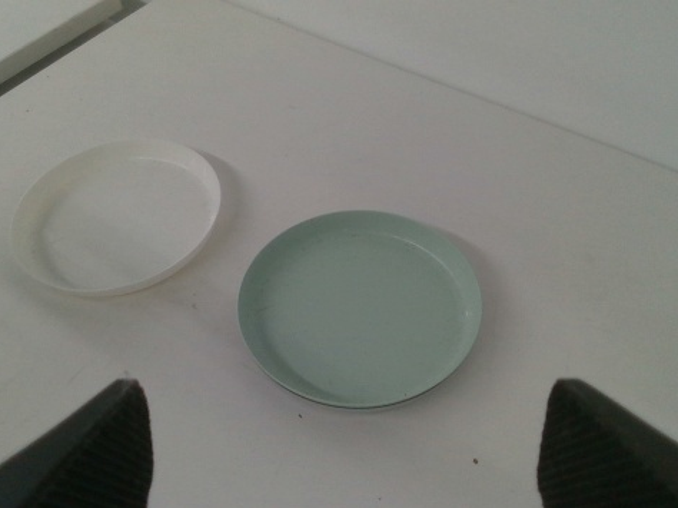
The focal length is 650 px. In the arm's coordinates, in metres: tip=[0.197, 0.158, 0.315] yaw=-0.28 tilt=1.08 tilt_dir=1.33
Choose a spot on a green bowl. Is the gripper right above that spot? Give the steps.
Green bowl: pixel (354, 309)
Spot straight below the gripper: below the image
Gap right in the image ≈ 0.005 m
Gap up in the image ≈ 0.255 m
Image right, in the arm's axes = (cos(yaw), sin(yaw)) = (cos(-0.28), sin(-0.28)) = (0.961, -0.276)
Image up, in the arm's axes = (-sin(yaw), cos(yaw)) = (0.276, 0.961)
Move = gap right × image right + gap up × image up = 0.005 × (0.961, -0.276) + 0.255 × (0.276, 0.961) = (0.075, 0.244) m
New position = tip + move = (0.197, 0.158) + (0.075, 0.244) = (0.272, 0.402) m
Distance to move = √(0.075² + 0.244²) = 0.255 m
Lined up (within 0.02 m)? 0.255 ≥ 0.02, so no
